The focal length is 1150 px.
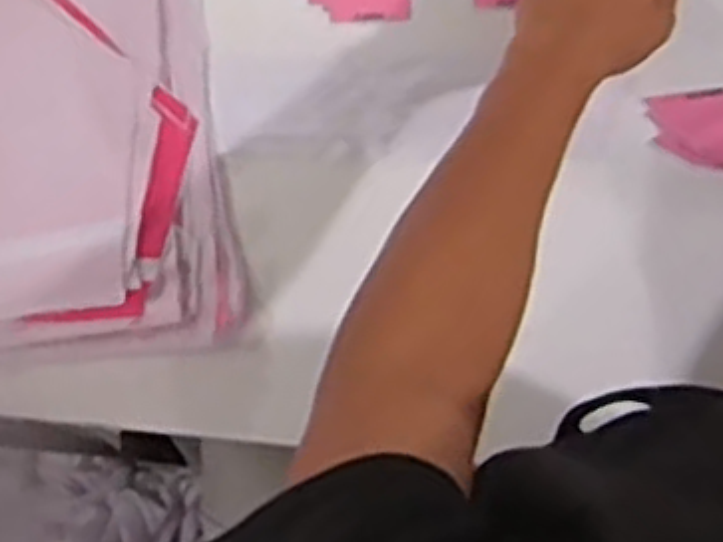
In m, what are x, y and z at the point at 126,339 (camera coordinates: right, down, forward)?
(-0.135, 0.039, 0.657)

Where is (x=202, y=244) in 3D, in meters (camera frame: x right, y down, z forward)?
(-0.095, -0.016, 0.681)

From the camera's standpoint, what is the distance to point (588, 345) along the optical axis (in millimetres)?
698

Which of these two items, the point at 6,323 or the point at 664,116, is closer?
the point at 6,323

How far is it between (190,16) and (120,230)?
14.7 centimetres

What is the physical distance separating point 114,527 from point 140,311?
85.7 cm

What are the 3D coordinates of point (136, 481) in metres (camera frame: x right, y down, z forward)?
(-0.283, 0.262, 1.457)

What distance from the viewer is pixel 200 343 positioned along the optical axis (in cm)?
66.5

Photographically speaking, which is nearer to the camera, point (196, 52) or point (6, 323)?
point (6, 323)

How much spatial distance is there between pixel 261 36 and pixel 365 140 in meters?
0.096

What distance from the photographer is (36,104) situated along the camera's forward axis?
0.693 m

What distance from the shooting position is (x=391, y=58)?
72.7 centimetres

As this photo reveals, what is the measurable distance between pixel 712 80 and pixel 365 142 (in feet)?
0.730

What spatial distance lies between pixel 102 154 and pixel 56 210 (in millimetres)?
44

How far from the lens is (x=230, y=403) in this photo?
26.57 inches

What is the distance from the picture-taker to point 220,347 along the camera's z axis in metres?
0.670

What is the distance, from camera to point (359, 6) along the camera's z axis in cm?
73.1

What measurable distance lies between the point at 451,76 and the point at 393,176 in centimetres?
7.7

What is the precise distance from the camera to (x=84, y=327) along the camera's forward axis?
2.137 ft

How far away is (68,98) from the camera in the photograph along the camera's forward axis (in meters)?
0.695
